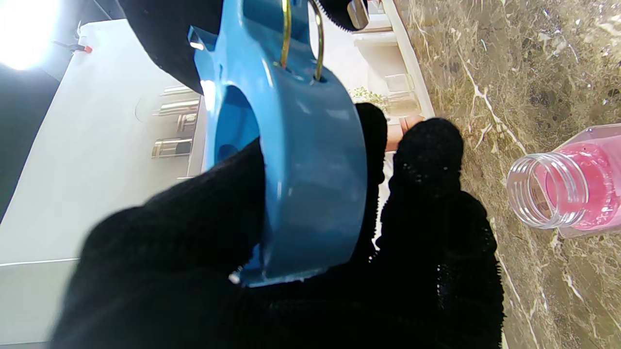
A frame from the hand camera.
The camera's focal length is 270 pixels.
quick q: the spot at pixel 542,244 farther from cam than the spot at pixel 561,74? Reply YES or NO.
=> YES
If I'm looking through this camera, how far away is the spot at pixel 595,90 (cm)? A rough figure will do. Tell me briefly.
=> Its depth is about 24 cm.
Depth of the spot at pixel 493,109 from the viewer (cm)? A rough figure will do. Tell me briefly.
=> About 40 cm.
